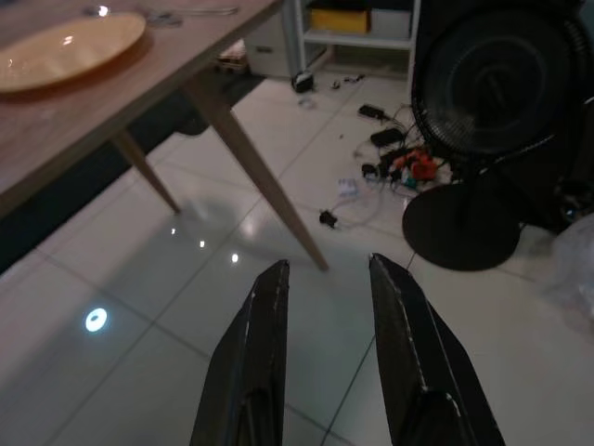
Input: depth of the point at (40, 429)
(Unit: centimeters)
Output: 90.7 centimeters or so.
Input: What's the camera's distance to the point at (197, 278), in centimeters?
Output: Around 111.8 centimeters.
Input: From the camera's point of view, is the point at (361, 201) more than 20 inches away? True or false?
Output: true
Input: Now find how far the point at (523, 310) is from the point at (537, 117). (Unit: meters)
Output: Approximately 0.442 meters.
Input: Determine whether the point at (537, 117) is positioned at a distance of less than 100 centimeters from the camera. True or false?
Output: true
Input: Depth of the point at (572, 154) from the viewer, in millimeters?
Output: 1018 millimeters from the camera.
